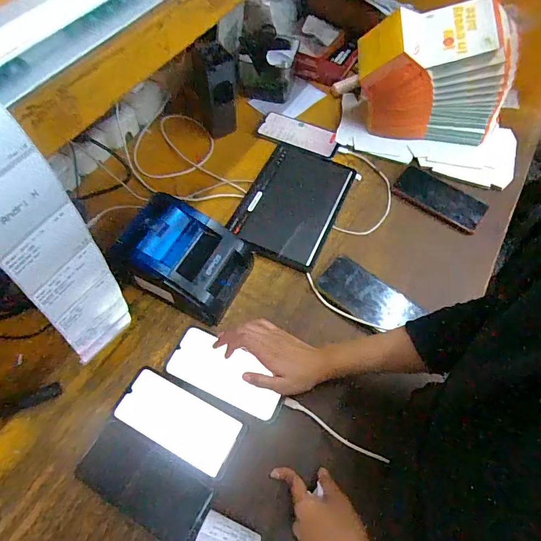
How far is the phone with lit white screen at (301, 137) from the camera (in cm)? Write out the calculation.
Opposite edges: (261, 123), (336, 147)
Real size parallel to the image plane ≈ 15.9 cm
Size in the image = √((336 − 261)² + (147 − 123)²) = 79 px
Focal length ≈ 390 px
Depth = focal length × real size ÷ size in the image = 390 × 15.9 ÷ 79 = 78.5 cm
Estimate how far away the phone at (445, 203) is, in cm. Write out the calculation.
Opposite edges: (398, 176), (480, 222)
Real size parallel to the image plane ≈ 17.2 cm
Size in the image = √((480 − 398)² + (222 − 176)²) = 94 px
Depth = focal length × real size ÷ size in the image = 390 × 17.2 ÷ 94 = 71.4 cm
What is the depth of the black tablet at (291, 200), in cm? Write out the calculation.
Opposite edges: (314, 153), (264, 256)
Real size parallel to the image plane ≈ 20.4 cm
Size in the image = √((314 − 264)² + (256 − 153)²) = 114 px
Depth = focal length × real size ÷ size in the image = 390 × 20.4 ÷ 114 = 69.8 cm
